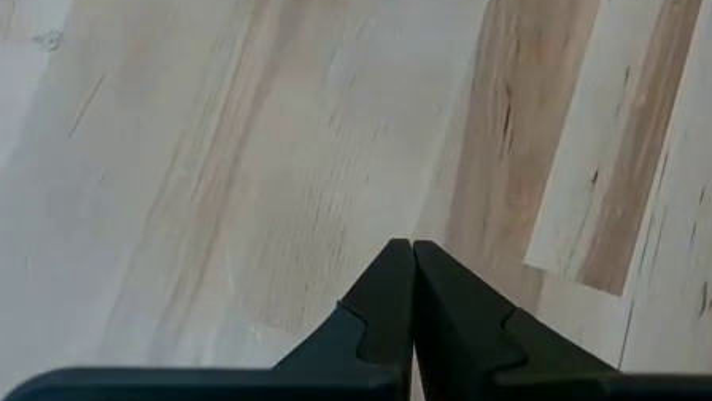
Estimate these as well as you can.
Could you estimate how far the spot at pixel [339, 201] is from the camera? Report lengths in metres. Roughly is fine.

0.18 metres

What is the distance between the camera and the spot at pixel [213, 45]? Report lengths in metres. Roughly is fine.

0.18 metres

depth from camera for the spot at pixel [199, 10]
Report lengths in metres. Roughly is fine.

0.18 metres

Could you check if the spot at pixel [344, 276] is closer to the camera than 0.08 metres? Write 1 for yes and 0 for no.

0

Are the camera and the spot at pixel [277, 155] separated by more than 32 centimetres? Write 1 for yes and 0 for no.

0

